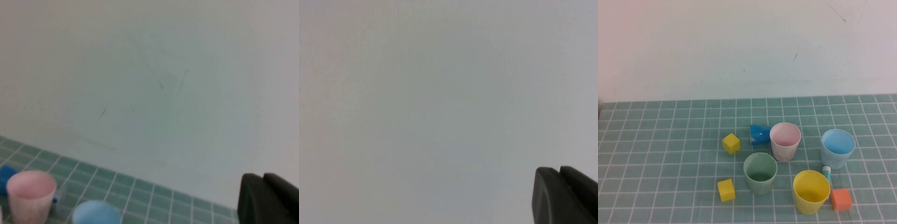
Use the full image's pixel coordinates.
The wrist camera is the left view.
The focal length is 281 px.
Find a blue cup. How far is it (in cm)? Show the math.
Position in the image: (96, 213)
Endpoints: (73, 212), (119, 212)
Span in pixels = 119 - 73 = 46 px
True span ≈ 7.7 cm
Distance from the camera = focal length * true span / span in pixels = 281 * 7.7 / 46 = 47.0 cm
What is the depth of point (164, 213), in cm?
63.4
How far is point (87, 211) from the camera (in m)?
0.488
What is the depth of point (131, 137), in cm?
68.2
